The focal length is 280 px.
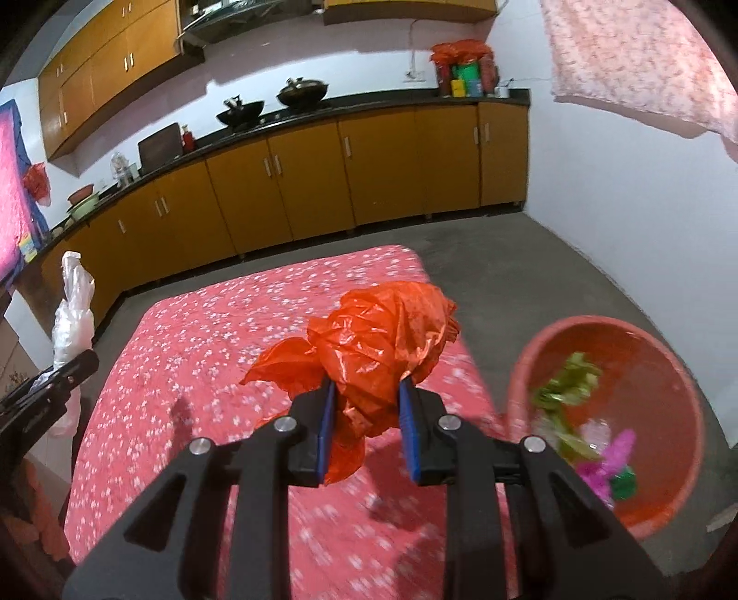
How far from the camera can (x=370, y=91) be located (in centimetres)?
158.6

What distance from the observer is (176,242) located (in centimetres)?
148.5

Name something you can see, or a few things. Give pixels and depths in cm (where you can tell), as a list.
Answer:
- pink basin (682,383)
- clear bag (74,314)
- crumpled orange plastic bag (382,340): 10.3 cm

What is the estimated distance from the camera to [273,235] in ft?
5.237

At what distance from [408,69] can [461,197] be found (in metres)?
1.056

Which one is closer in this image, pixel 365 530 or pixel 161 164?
pixel 365 530

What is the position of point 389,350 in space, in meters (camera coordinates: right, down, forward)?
(0.008, 0.018, 0.102)

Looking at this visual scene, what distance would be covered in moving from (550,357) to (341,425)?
12.46 inches

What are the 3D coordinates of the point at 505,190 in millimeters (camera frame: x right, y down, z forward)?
(889, -718, 1584)

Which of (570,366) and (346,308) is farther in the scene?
(570,366)

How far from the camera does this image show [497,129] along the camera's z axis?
132.6 cm

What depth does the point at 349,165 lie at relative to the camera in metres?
1.413

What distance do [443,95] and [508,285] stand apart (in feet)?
4.687

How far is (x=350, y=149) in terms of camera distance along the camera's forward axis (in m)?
1.357

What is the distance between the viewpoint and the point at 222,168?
4.251ft

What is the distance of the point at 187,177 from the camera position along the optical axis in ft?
4.173

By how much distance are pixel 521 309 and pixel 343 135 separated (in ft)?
3.954

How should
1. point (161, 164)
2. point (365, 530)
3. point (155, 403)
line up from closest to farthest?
point (365, 530)
point (155, 403)
point (161, 164)
